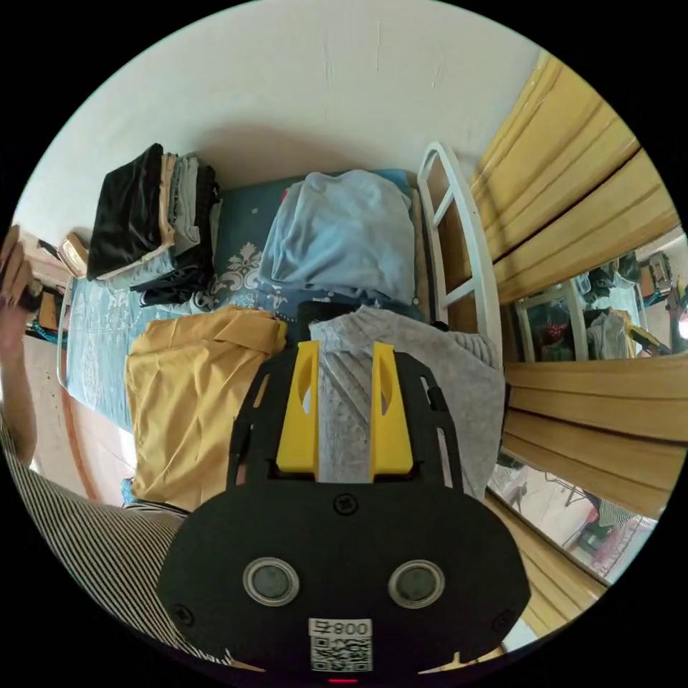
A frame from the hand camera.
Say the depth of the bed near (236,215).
24.3 in
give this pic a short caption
sorting folded laundry with a gripper
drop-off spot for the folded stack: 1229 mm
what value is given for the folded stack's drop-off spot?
the drop-off spot is given as 1229 mm.
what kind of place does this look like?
it looks like a bedroom with a plain pale wall.
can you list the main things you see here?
there are folded clothes in several colors, a bed with a white rail, wooden panels with mirrors, part of a person in stripes, and a black gripper with yellow fingers.
